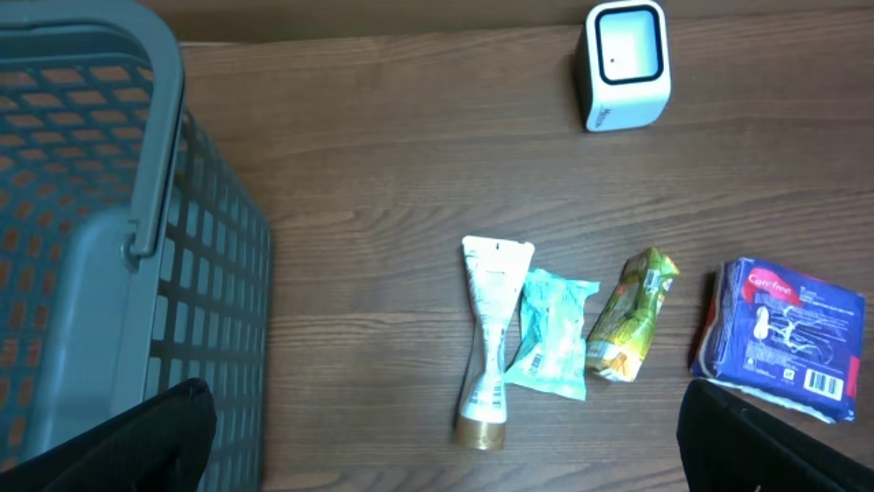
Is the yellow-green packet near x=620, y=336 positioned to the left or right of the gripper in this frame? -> It's right for the yellow-green packet near x=620, y=336.
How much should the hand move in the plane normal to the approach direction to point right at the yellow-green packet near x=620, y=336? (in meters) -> Move the gripper 0.174 meters right and 0.191 meters down.
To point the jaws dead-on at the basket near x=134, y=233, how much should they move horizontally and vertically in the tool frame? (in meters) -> To line the gripper up with the basket near x=134, y=233 in its own frame, it should move 0.159 meters left and 0.023 meters down.
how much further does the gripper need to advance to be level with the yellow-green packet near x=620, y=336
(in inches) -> 10.7 inches in the pointing direction.
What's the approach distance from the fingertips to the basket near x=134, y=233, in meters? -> I'd say 0.140 meters.
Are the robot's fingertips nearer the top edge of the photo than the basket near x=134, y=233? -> No.
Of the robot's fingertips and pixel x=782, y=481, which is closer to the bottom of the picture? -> Pixel x=782, y=481 is nearer the bottom of the picture than the robot's fingertips.
